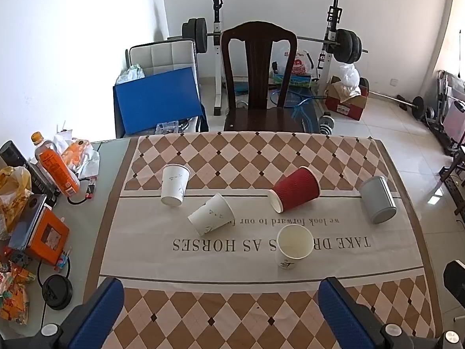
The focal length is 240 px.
For it to be horizontally centred in the picture, the black puck would have to travel to the right.
The side of the image the black puck must move toward to reach the red cup at [297, 189] is the right.
If the robot picked up the white cup at [295, 241], it would carry it to the black puck by moving it to the left in the frame.
the on-screen vertical direction for getting the red cup at [297, 189] to the black puck is down
